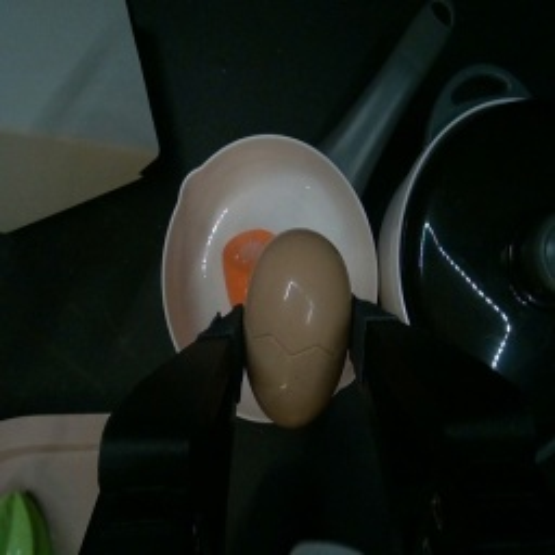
Let me know the depth of the point at column 269, row 439. -> roughly 211 millimetres
How long would a straight line from the point at column 161, row 226 to the point at column 128, row 384 be? -> roughly 77 millimetres
Estimate how far from the lens the point at column 161, row 226 is. -> roughly 220 millimetres
How far into the scene is the point at column 128, row 384, counting from the camera? -> roughly 210 millimetres
i need the depth for the point at column 163, row 217 -> roughly 221 millimetres
The point at column 163, row 217 from the point at column 269, row 439, distance? -> roughly 125 millimetres
